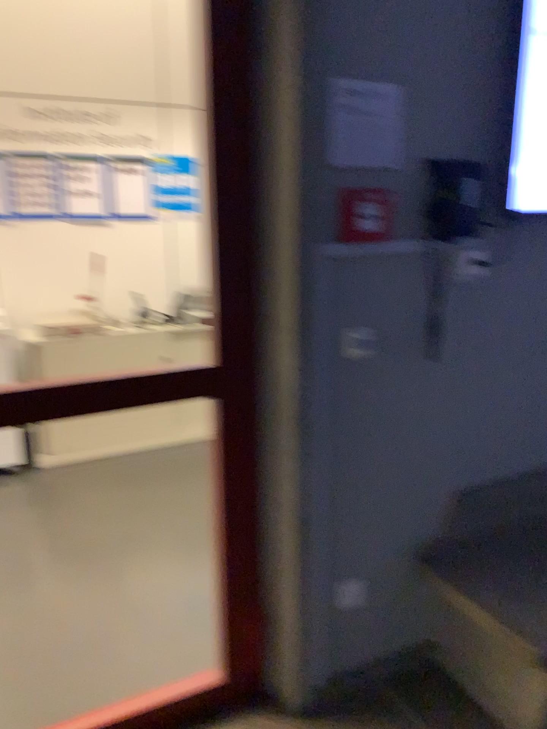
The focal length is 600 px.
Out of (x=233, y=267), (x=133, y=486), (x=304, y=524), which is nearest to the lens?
(x=233, y=267)

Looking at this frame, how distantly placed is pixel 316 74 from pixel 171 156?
8.99 feet

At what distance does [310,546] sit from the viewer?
1.82 metres

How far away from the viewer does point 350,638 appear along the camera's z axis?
200cm

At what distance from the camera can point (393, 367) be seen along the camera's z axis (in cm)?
183

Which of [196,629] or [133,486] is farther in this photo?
[133,486]

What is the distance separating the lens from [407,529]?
199 centimetres

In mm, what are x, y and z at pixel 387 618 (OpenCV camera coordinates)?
(391, 890, 2053)

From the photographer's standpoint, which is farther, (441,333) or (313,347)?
(441,333)

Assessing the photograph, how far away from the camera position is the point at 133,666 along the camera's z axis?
200 cm

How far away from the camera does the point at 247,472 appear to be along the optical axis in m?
1.74

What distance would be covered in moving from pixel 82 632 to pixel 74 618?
0.10 meters

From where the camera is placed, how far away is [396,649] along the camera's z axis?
2.08 metres

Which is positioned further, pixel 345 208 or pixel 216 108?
pixel 345 208

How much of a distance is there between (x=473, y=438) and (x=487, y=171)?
34.5 inches

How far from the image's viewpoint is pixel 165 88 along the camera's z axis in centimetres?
394

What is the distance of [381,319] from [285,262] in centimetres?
39

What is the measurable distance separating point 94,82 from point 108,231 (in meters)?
0.90

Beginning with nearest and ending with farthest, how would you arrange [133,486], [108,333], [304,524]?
[304,524] → [133,486] → [108,333]

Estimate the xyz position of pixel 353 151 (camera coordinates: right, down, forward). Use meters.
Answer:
(0.21, -0.54, 1.58)

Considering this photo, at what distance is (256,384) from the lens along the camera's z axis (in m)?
1.64

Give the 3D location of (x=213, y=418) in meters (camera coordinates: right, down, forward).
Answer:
(-0.16, 0.17, 1.69)

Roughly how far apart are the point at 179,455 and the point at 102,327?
0.98 meters
